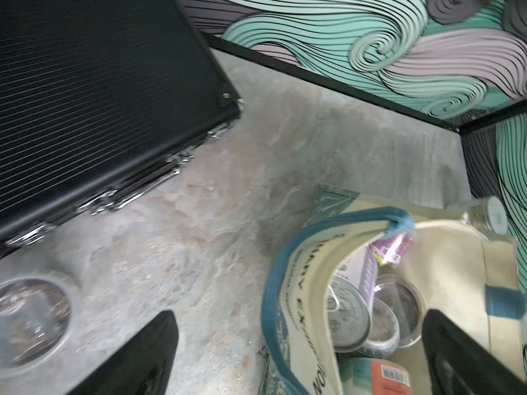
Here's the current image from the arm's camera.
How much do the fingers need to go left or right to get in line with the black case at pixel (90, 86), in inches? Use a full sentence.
Lining my fingers up with the black case at pixel (90, 86) takes a sideways move of 8.3 inches left.
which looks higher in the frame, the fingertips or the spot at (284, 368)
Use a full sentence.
The fingertips are higher in the frame.
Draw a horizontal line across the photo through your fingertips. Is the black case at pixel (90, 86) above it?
Yes.
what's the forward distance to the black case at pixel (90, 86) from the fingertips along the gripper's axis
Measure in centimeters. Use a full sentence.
Along the gripper's pointing direction, the black case at pixel (90, 86) lies ahead of the fingertips by 20.0 centimeters.
